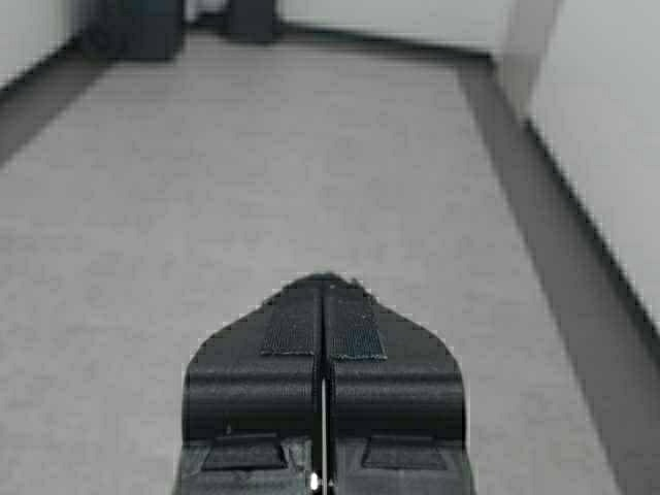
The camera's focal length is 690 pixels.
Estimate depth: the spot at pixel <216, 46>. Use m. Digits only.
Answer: 2.842
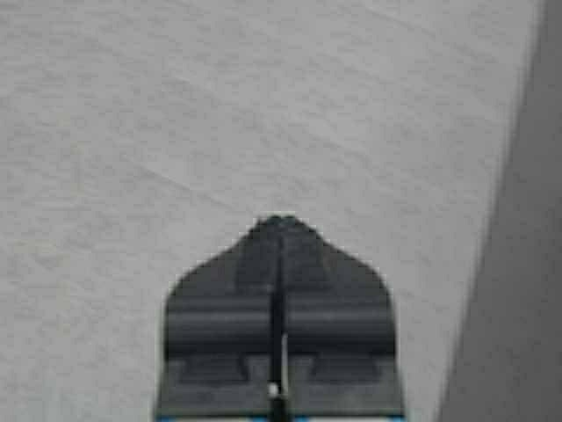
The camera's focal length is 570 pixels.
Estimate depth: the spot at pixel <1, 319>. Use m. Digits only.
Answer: 0.897
